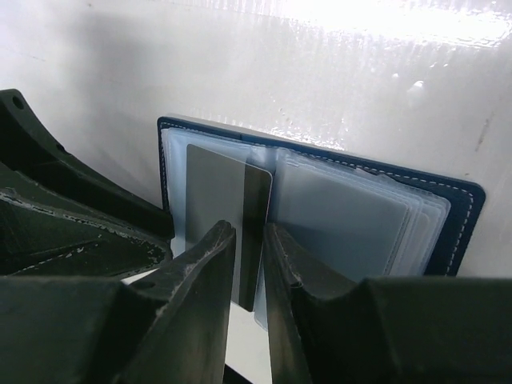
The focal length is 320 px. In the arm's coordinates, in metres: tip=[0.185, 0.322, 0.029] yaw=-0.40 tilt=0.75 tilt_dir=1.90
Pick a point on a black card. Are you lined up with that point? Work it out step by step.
Black card: at (228, 190)
Where the gripper would land if lowered straight down: (260, 220)
Error right in the image ≈ -0.020 m
Error up in the image ≈ 0.012 m
Image right, in the arm's axes = (cos(yaw), sin(yaw)) = (cos(-0.40), sin(-0.40)) = (0.921, -0.389)
Image up, in the arm's axes = (-sin(yaw), cos(yaw)) = (0.389, 0.921)
Move = error right × image right + error up × image up = -0.020 × (0.921, -0.389) + 0.012 × (0.389, 0.921) = (-0.014, 0.019) m
New position = tip + move = (0.185, 0.322) + (-0.014, 0.019) = (0.171, 0.341) m
Length of the move = √((-0.014)² + 0.019²) = 0.024 m
Lined up (within 0.02 m)? 0.024 ≥ 0.02, so no
